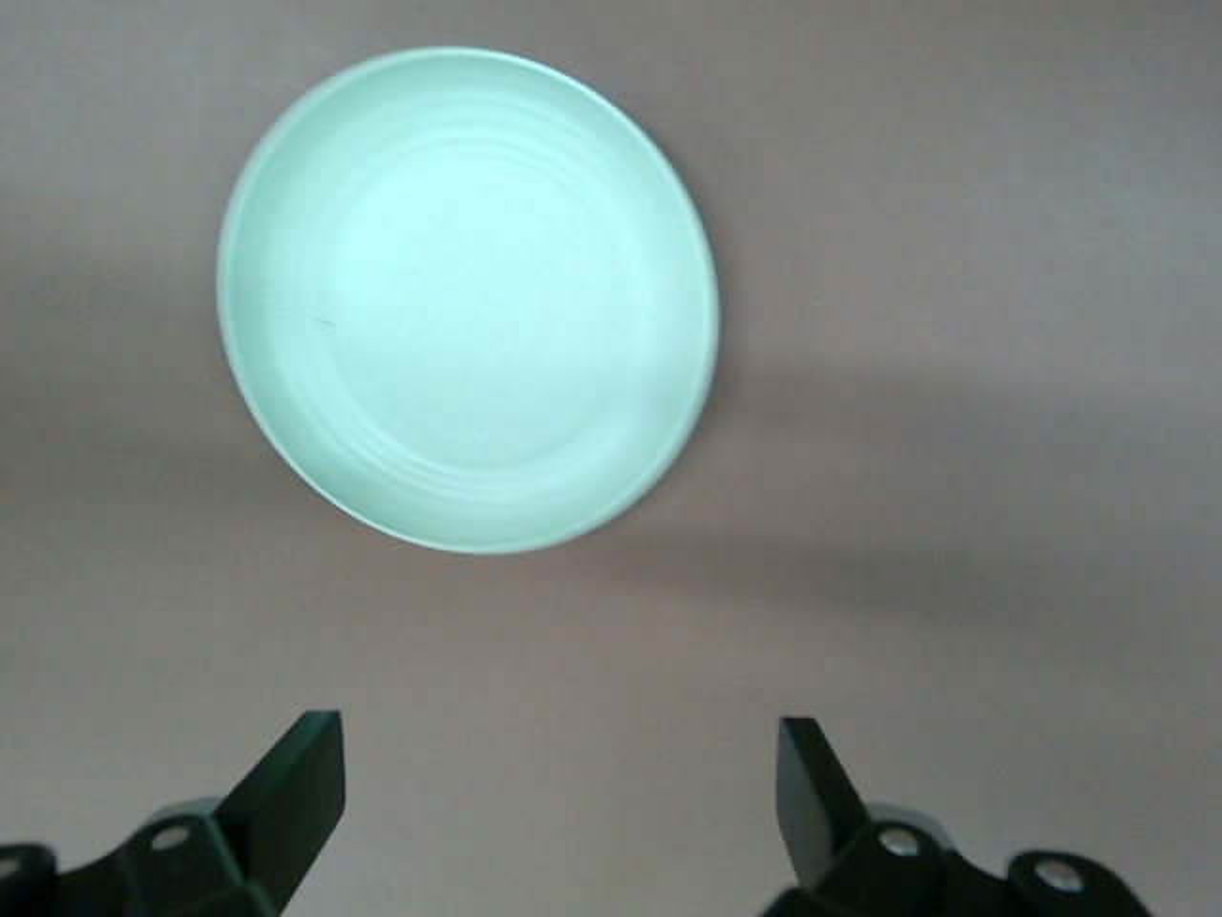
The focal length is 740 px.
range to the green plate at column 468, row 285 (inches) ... 13.9
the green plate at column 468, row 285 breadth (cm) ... 23.2
